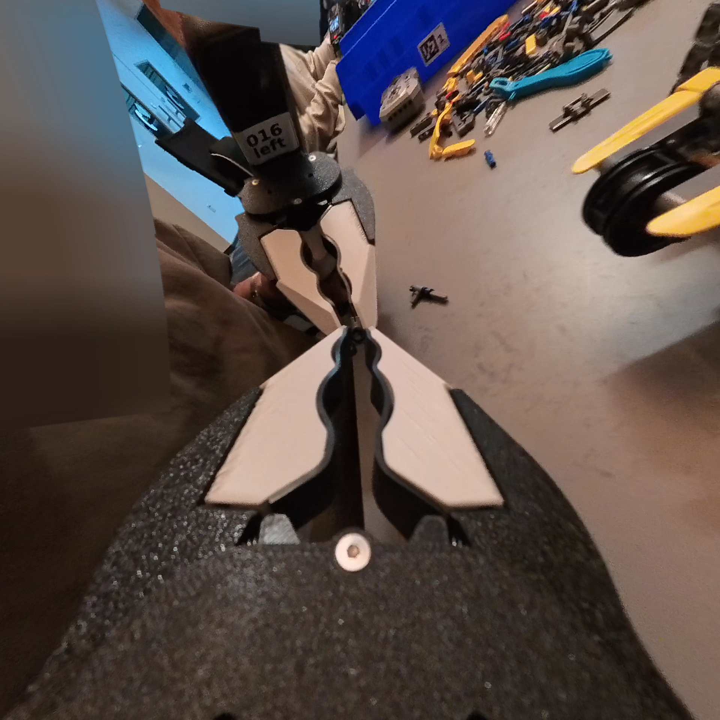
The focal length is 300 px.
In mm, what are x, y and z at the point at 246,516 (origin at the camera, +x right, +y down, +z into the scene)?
(-23, 32, 61)

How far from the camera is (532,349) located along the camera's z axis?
17.1cm

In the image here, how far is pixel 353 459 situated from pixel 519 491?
0.523 ft

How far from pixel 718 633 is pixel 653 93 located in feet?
0.984

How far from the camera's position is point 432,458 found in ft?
0.240

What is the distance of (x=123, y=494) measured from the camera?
0.151 metres

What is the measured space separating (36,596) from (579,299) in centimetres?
28.5

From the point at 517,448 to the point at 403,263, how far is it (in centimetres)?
24.0

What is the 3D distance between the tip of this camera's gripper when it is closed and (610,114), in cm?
25.3

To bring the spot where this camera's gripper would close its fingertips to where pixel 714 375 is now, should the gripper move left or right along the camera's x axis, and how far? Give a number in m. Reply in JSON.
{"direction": "right", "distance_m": 0.141}

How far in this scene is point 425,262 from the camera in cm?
26.7

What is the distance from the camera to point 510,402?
16.5cm

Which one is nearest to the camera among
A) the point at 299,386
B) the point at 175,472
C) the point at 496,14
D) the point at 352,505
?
the point at 175,472

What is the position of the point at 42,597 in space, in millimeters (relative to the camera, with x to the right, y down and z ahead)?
(-126, 95, 120)

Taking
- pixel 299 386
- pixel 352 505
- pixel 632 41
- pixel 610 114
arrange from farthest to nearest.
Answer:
pixel 632 41 → pixel 610 114 → pixel 352 505 → pixel 299 386

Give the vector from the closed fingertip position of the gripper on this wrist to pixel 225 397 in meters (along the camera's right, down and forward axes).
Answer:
(-0.097, 0.041, 0.066)

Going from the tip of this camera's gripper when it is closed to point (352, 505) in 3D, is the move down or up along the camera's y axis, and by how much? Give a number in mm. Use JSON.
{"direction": "down", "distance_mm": 109}

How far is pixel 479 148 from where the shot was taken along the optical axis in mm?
301

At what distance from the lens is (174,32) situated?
1473mm

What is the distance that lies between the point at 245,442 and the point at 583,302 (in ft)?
0.603

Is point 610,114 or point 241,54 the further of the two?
point 610,114

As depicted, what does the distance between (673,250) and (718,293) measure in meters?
0.032

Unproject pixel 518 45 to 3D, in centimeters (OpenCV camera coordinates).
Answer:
(18.0, -35.8, 34.3)

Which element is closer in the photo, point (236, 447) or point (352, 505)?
point (236, 447)

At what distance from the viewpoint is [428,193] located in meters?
0.319

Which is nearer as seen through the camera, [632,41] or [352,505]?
[352,505]

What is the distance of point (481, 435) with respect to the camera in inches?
3.12
